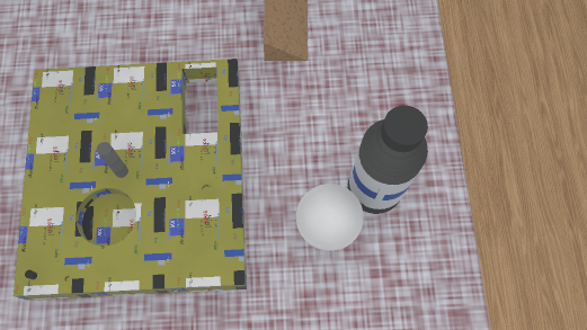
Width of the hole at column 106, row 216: 52 mm
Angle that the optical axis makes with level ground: 69 degrees
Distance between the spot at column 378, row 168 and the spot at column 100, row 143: 219 mm
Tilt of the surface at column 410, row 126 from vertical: 90 degrees
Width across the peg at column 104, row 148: 12 mm
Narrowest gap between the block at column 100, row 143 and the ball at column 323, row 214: 45 mm
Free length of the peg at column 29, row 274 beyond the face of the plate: 8 mm
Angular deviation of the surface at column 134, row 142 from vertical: 90 degrees
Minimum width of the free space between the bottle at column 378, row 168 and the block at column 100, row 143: 95 mm
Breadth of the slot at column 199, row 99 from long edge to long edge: 33 mm
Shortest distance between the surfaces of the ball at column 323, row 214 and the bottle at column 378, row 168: 4 mm
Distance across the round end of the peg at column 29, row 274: 7 mm
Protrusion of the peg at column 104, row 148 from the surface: 52 mm
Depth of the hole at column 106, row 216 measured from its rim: 15 mm
